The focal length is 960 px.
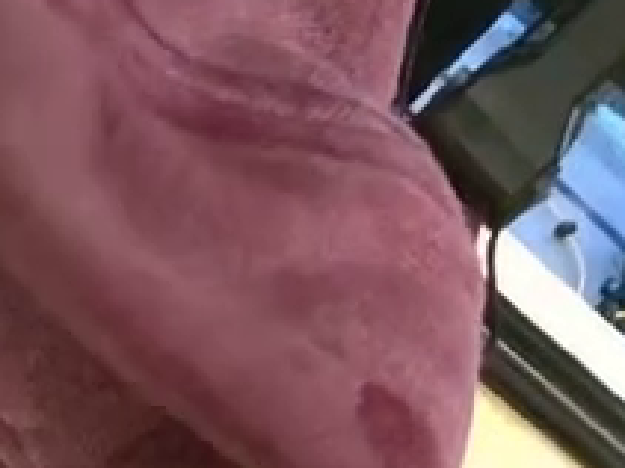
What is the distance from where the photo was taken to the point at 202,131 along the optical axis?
0.085 m

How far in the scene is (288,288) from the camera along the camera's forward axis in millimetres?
84

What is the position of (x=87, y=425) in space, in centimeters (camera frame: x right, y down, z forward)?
(-2.1, 1.8, 8.7)

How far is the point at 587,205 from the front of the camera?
3.188 meters

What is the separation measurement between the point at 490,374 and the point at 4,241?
1.955 ft

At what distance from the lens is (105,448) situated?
0.287 ft

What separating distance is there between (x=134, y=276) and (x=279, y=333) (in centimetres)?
1.3

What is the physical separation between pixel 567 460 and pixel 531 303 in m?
0.143

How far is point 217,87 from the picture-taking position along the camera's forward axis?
8.6 cm

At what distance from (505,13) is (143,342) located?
0.893 m

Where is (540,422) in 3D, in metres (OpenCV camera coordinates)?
(0.161, 0.133, 0.662)

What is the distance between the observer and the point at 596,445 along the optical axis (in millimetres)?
670

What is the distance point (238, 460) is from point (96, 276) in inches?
0.77

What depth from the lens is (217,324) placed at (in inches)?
3.15

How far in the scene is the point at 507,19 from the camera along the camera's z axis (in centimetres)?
94.2

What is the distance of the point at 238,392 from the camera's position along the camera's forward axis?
0.079m

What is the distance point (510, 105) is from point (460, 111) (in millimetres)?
28

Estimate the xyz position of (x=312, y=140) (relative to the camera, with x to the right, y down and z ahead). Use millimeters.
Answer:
(0, -8, 88)
